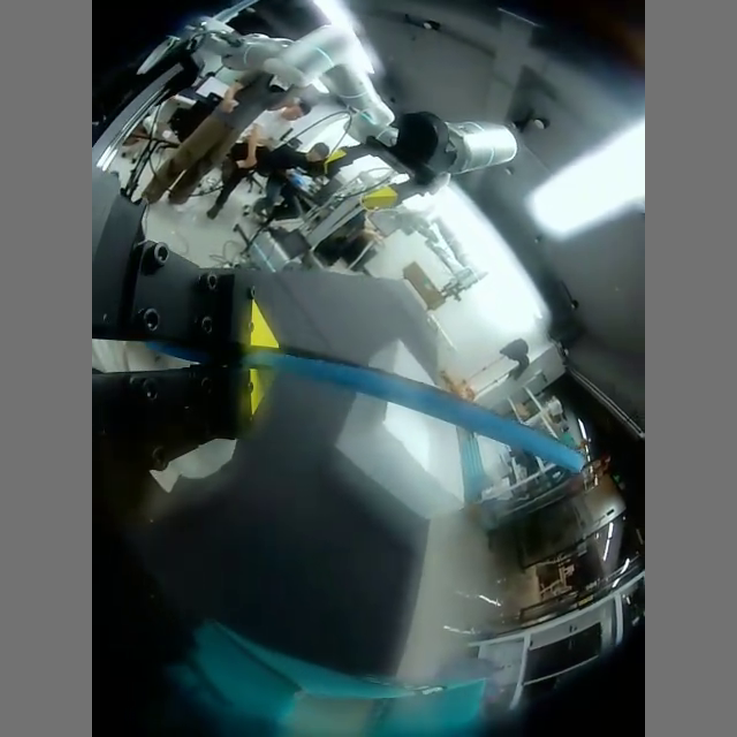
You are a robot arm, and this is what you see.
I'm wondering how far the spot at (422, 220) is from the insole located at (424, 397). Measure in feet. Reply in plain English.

Best guess: 4.9 feet.

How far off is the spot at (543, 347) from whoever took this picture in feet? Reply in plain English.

It's about 13.1 feet away.

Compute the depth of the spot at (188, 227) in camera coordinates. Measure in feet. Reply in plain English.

Somewhere near 4.5 feet.

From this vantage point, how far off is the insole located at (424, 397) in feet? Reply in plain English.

Roughly 0.2 feet from the viewpoint.

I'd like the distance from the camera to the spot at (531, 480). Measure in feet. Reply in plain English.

7.6 feet or so.

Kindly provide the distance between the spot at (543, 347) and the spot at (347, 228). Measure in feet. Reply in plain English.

About 14.1 feet, straight-line.

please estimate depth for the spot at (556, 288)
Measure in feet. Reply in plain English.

Close to 11.5 feet.

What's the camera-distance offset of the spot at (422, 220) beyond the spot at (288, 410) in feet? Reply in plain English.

The spot at (422, 220) is farther by 2.9 feet.

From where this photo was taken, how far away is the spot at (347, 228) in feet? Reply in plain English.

Close to 10.3 feet.

